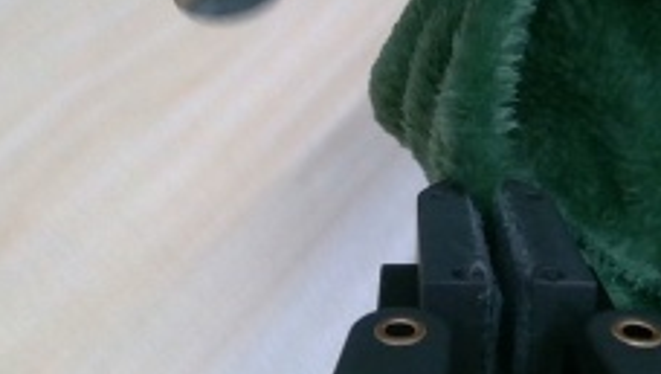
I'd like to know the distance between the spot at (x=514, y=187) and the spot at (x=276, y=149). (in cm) 14.4 centimeters.
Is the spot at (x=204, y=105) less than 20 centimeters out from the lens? Nope.
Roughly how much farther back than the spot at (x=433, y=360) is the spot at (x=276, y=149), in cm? 16.7 centimeters.
